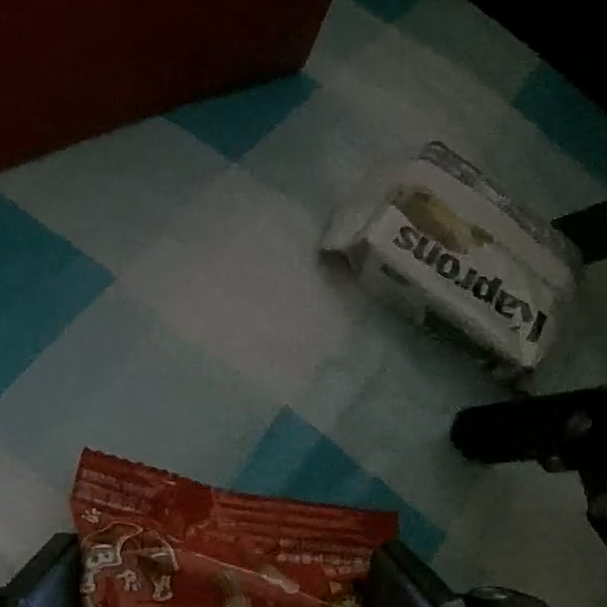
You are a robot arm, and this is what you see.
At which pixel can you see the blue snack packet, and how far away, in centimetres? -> No blue snack packet in view, so I can't say.
